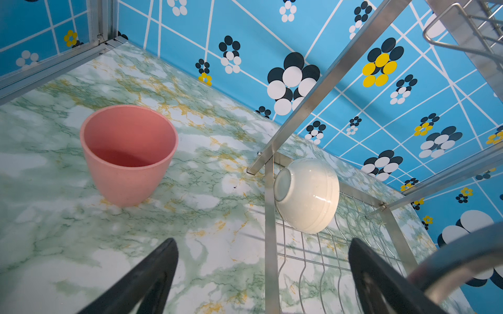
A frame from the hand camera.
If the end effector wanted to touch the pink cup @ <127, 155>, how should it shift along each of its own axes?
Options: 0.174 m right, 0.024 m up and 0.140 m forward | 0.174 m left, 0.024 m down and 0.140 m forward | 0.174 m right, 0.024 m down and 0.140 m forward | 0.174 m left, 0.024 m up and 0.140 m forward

0.174 m left, 0.024 m down and 0.140 m forward

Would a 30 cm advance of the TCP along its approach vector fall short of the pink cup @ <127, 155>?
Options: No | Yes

No

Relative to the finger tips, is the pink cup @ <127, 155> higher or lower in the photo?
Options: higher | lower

higher

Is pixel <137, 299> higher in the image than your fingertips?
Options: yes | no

no

